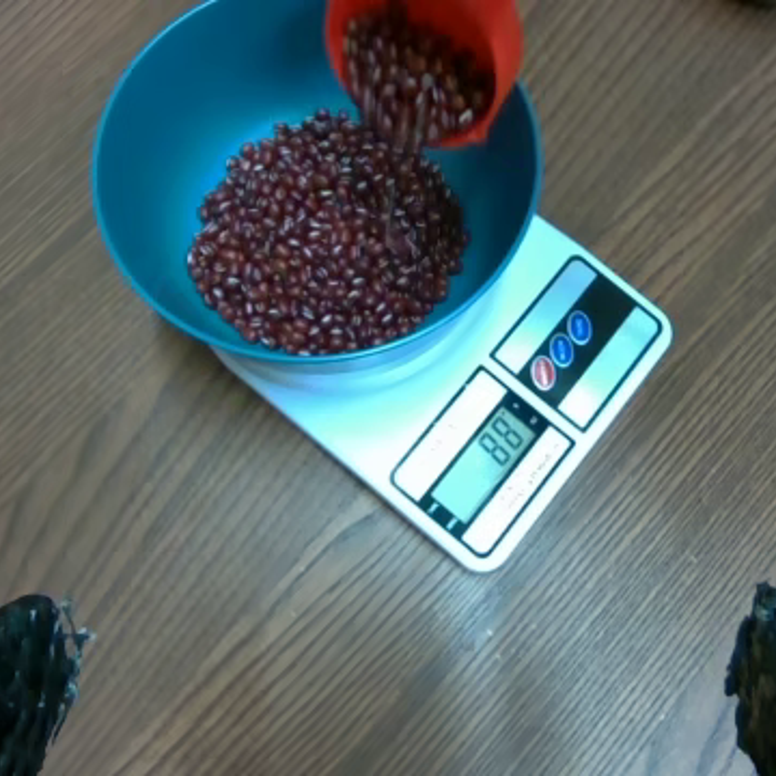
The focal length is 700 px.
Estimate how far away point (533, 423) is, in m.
0.315
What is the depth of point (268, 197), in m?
0.311
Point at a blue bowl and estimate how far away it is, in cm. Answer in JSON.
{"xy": [227, 76], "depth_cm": 30.2}
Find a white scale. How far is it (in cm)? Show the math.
Location: (466, 417)
Edges: (350, 468), (552, 229)
Size in pixels = √((552 - 350)² + (468 - 229)²) = 313 px
Actual size ≈ 14.9 cm
Distance = focal length · actual size / size in pixels = 700 · 14.9 / 313 = 33.3 cm
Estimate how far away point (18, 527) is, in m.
0.321
